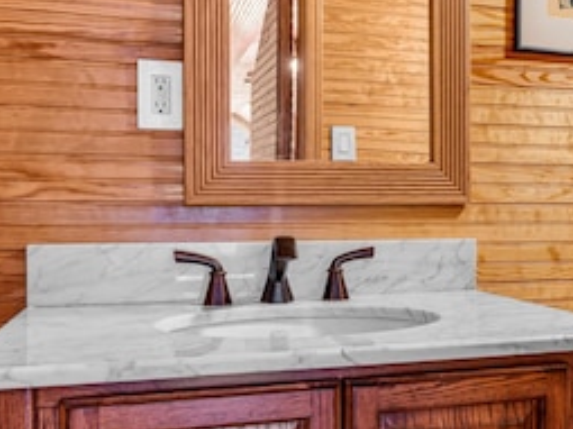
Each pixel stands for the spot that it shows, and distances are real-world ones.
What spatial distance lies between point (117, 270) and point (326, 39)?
0.64 m

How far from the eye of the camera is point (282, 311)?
1.55 meters

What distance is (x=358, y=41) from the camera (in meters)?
1.72

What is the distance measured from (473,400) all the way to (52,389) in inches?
22.4

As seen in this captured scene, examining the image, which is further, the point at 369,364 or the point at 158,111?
the point at 158,111

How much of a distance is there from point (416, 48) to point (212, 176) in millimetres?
539

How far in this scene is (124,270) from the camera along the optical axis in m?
1.63

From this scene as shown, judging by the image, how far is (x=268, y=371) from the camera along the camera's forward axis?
106 cm

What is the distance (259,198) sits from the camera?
1684 mm

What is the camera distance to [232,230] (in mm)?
1699

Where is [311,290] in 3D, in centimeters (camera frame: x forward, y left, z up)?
(168, -6, -16)

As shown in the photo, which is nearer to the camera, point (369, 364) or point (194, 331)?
point (369, 364)

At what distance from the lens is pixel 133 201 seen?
1677mm

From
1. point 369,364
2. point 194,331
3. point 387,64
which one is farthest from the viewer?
point 387,64

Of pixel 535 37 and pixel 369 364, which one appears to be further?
pixel 535 37

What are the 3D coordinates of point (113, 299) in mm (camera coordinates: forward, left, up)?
(1628, 334, -169)

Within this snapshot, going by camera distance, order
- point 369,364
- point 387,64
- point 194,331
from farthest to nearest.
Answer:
point 387,64 → point 194,331 → point 369,364

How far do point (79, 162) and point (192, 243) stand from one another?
0.27 m

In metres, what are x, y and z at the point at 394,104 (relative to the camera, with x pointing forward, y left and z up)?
(1.75, -0.25, 0.25)

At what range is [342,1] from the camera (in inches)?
67.2

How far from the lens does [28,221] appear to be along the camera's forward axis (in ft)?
5.41

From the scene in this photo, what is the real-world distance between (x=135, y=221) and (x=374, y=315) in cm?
52

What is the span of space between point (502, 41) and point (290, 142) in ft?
1.89
